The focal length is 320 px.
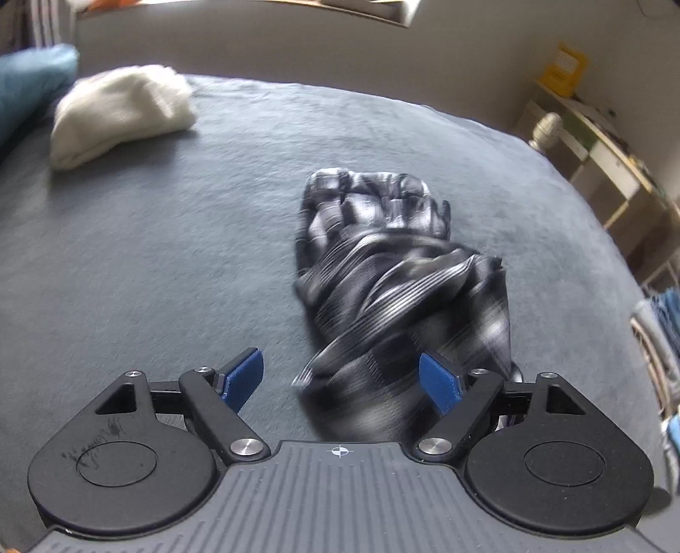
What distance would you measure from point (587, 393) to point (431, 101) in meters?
1.328

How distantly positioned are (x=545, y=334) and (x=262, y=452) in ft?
1.214

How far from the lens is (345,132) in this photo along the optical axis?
1.576ft

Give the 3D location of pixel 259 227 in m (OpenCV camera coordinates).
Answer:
(-0.083, -0.052, 0.314)

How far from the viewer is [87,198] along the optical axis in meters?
0.283

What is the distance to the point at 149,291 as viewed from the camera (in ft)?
0.787

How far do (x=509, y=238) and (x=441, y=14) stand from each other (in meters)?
1.127

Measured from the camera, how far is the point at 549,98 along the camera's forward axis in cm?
107.2

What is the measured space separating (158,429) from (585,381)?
1.412 feet

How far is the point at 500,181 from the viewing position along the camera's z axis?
51.9 centimetres

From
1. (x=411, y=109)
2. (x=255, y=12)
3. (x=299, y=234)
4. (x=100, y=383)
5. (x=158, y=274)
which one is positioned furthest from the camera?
(x=255, y=12)

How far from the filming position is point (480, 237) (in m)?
0.396

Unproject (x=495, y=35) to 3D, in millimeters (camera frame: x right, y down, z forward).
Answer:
(675, -1059, 945)

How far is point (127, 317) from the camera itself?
0.724 ft

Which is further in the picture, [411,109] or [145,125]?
[411,109]

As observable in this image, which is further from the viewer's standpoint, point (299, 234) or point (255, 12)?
point (255, 12)

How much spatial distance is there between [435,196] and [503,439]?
1.341 feet

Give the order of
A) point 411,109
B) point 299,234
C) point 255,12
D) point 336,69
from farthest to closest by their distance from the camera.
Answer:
point 336,69 > point 255,12 > point 411,109 > point 299,234

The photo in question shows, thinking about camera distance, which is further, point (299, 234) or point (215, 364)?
point (299, 234)

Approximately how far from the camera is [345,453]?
0.063m

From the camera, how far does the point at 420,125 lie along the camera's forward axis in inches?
22.82

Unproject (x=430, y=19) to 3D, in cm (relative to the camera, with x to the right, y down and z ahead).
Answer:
(36.1, -104.1, 91.5)

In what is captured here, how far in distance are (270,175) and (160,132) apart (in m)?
0.187
